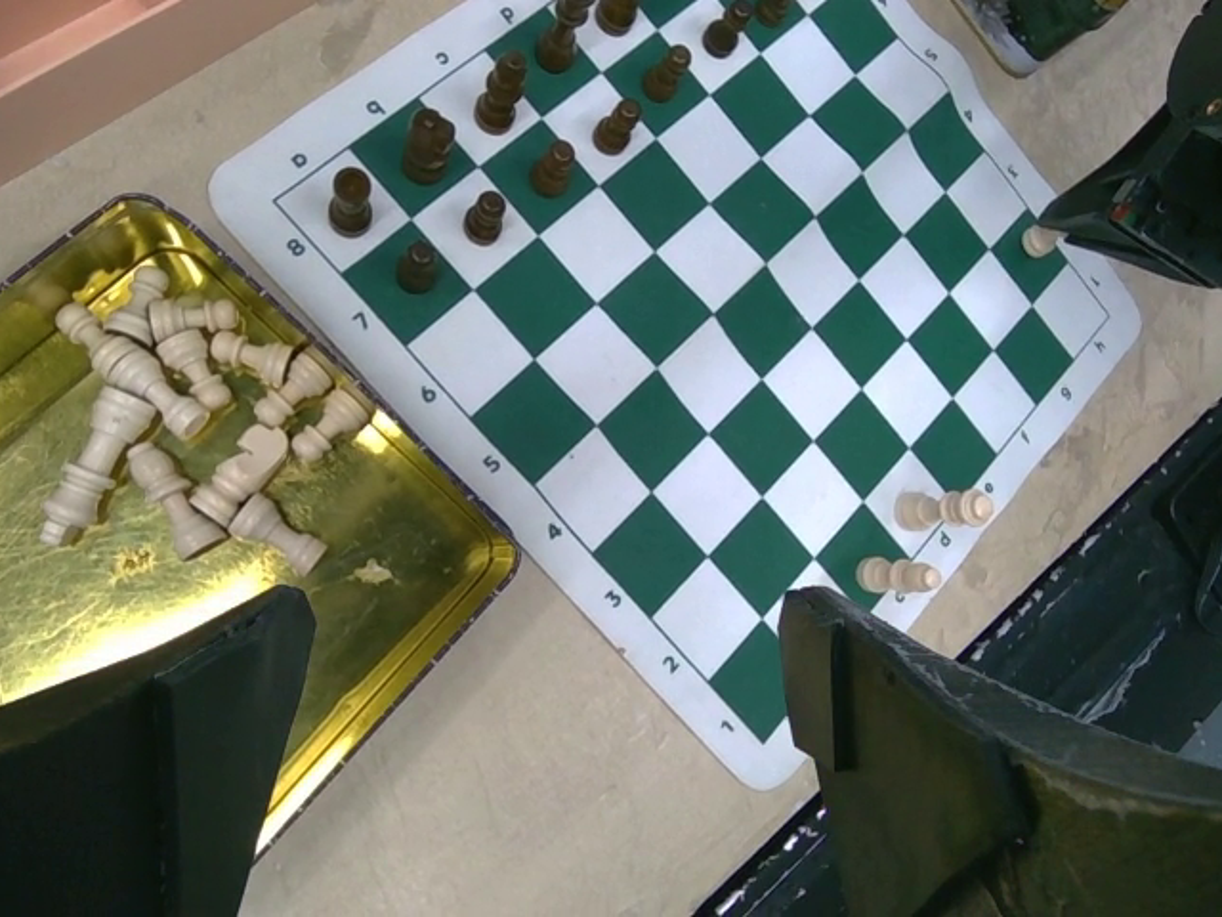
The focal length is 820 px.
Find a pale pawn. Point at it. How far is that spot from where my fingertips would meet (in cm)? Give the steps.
Where the fingertips would meet: pixel (555, 605), depth ≈ 14.8 cm
Pale pawn: pixel (195, 533), depth ≈ 27.4 cm
Ahead = object depth - fingertip depth = 27.4 - 14.8 = 12.6 cm
Right of the fingertips ≈ -12.7 cm
Down from the fingertips ≈ -0.2 cm
Straight-line distance = √(ahead² + right² + down²) = √(12.6² + (-12.7)² + (-0.2)²) = 17.9 cm
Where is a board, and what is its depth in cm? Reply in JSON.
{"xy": [757, 339], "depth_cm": 36.7}
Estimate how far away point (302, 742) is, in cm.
29.0
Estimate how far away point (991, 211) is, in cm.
41.6
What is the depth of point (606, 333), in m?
0.34
